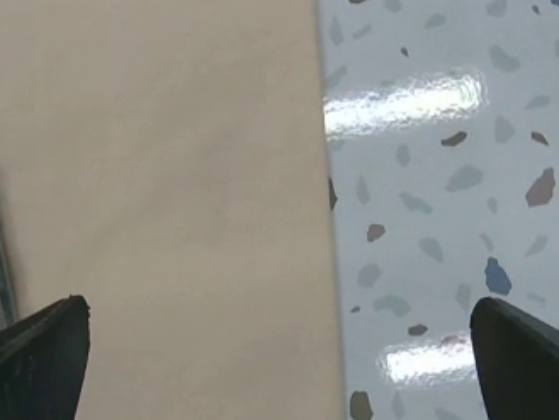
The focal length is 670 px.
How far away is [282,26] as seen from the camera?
362 millimetres

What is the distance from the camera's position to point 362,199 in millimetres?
363

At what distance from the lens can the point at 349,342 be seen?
36.5 centimetres

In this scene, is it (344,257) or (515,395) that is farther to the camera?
(344,257)

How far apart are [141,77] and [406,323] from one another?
19.7cm

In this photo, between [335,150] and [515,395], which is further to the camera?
[335,150]

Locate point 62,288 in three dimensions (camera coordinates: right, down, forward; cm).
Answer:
(-12.0, 4.3, 37.0)

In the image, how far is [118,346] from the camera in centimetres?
36.9

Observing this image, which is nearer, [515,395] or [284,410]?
[515,395]

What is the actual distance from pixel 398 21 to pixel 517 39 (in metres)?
0.064

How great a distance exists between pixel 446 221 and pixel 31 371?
0.281 meters

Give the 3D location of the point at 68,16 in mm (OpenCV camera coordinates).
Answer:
(-115, -105, 367)

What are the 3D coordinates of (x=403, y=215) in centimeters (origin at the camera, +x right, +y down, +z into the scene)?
(6.7, 0.3, 36.3)

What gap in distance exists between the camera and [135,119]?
36.6cm

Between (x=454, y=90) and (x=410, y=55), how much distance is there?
30mm

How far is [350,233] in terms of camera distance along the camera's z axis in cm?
36.4

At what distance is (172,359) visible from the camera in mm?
368

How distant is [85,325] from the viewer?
0.150 metres

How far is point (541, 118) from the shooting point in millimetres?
358

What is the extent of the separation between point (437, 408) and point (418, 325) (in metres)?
0.048

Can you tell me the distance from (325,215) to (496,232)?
93 millimetres
